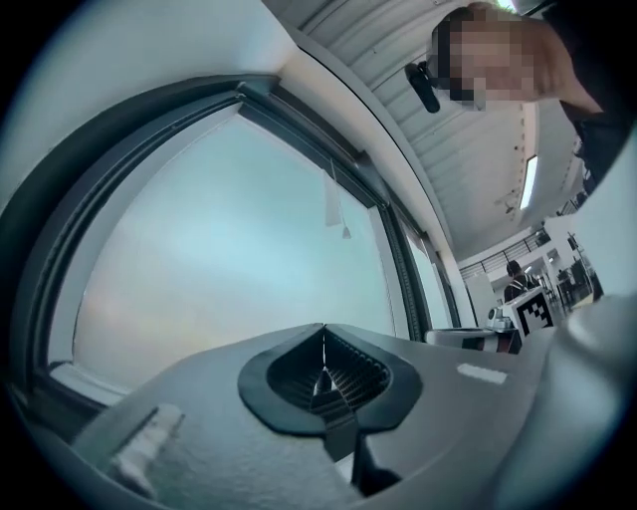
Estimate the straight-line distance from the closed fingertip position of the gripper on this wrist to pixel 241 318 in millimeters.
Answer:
158

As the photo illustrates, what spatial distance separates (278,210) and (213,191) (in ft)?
0.463

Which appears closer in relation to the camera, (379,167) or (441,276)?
(379,167)

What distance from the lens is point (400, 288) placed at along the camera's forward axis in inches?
20.32

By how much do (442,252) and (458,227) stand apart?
1.957ft

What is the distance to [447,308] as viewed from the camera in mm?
1442

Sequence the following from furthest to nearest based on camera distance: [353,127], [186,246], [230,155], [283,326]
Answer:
[353,127] → [230,155] → [283,326] → [186,246]

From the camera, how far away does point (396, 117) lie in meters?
1.029

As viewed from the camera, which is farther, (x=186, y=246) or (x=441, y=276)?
(x=441, y=276)

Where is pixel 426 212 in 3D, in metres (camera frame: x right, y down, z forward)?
(1.374, -0.473, 1.688)

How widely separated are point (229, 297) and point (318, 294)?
175 millimetres

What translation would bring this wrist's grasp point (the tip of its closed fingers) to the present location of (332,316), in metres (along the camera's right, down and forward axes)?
(0.019, 0.095, 0.204)

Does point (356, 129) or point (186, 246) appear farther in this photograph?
point (356, 129)

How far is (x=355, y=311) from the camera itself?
14.64 inches

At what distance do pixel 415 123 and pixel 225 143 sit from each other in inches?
65.78

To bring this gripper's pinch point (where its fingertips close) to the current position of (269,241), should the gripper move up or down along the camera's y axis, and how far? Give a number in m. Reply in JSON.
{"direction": "up", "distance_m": 0.068}

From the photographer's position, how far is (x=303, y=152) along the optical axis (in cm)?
50.2

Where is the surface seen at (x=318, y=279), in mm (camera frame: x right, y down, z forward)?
(-4, 68, 331)

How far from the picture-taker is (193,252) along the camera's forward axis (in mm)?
182

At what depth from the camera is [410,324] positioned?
44.0 centimetres

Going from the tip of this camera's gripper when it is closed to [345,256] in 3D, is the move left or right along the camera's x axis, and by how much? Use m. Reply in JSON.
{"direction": "right", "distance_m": 0.067}

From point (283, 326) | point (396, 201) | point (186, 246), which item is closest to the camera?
point (186, 246)

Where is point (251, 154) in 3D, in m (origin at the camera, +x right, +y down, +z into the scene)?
(-0.184, -0.251, 0.340)

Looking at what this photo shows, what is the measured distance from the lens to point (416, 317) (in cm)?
44.7

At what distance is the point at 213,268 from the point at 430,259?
234.7 centimetres

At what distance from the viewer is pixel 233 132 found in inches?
12.75

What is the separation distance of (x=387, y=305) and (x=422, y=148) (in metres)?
1.718
